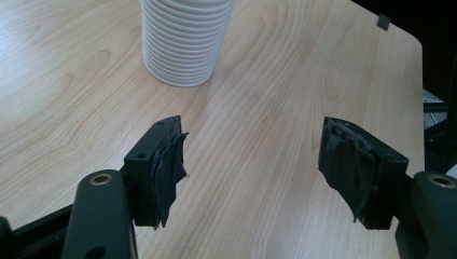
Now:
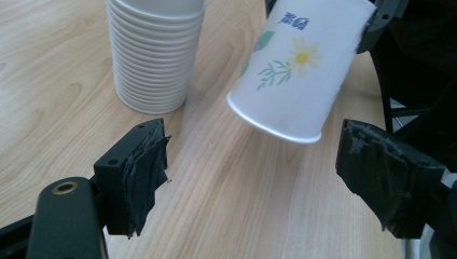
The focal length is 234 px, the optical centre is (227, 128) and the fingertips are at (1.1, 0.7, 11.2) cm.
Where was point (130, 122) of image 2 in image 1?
[156, 93]
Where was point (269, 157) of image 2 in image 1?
[294, 140]
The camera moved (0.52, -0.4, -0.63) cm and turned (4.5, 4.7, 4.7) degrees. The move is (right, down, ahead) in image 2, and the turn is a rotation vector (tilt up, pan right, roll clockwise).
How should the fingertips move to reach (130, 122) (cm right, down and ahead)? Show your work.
Match in image 1: (156, 93)
Lens distortion: small
Without the rotation = (156, 93) rotated by (-4.5, -4.7, -4.7) degrees = (133, 118)
Shift in y = 118 - 122 = -4 px, too small to triangulate
Depth ≈ 21.7 cm
Right of the camera = (x - centre x) * depth / focal length = (130 - 227) * 21.7 / 234 = -9.0 cm
Down from the camera = (y - centre y) * depth / focal length = (122 - 128) * 21.7 / 234 = -0.6 cm
From the fingertips = (right, down, depth) - fingertips = (-9.0, -0.6, 21.7) - (1.1, 0.7, 11.2) = (-10.1, -1.3, 10.5) cm
Between the fingers? no
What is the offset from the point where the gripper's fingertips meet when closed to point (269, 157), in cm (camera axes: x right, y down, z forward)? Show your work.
Match in image 1: (294, 140)
Lens distortion: small
Without the rotation = (294, 140) rotated by (-4.5, -4.7, -4.7) degrees = (276, 153)
Shift in x = 276 - 269 = 7 px, too small to triangulate
Depth ≈ 23.8 cm
Right of the camera = (x - centre x) * depth / focal length = (269 - 227) * 23.8 / 234 = 4.3 cm
Down from the camera = (y - centre y) * depth / focal length = (157 - 128) * 23.8 / 234 = 2.9 cm
From the fingertips = (right, down, depth) - fingertips = (4.3, 2.9, 23.8) - (1.1, 0.7, 11.2) = (3.2, 2.2, 12.6) cm
Between the fingers? no
